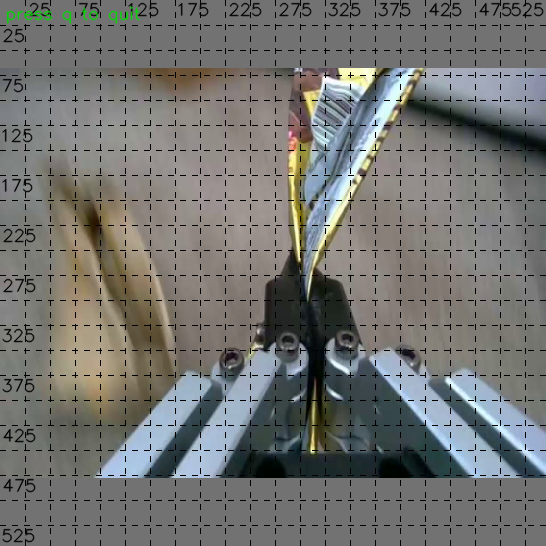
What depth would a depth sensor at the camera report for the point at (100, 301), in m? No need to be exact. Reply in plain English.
The point at (100, 301) sits about 0.23 m away.
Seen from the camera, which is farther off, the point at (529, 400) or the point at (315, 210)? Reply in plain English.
The farther one is the point at (529, 400).
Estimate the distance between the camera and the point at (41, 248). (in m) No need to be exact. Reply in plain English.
Approximately 0.32 m.
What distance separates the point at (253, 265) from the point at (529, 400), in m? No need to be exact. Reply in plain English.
Close to 0.32 m.
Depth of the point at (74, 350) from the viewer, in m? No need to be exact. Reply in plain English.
That's 0.22 m.
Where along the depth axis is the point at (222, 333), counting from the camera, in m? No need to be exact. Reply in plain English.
About 0.29 m.
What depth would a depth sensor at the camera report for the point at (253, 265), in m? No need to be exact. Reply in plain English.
0.36 m from the camera.
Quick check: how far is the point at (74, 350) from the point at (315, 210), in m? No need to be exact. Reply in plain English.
Somewhere around 0.21 m.
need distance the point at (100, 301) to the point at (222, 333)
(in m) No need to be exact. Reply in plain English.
I get 0.11 m.
